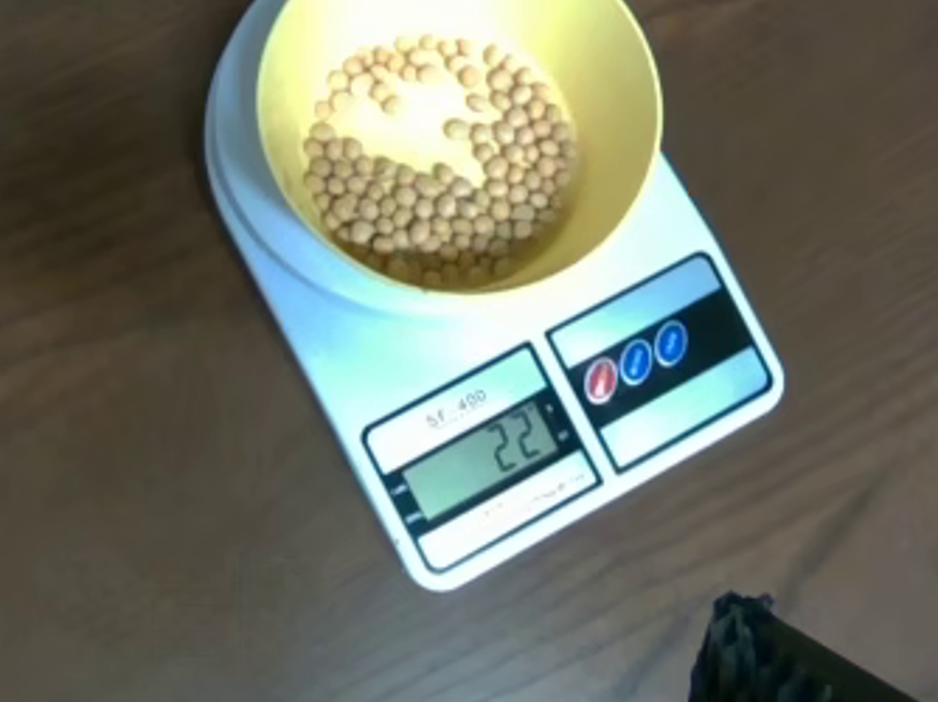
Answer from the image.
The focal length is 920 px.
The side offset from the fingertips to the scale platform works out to 6.2 centimeters to the right.
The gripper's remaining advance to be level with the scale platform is 20.1 centimeters.
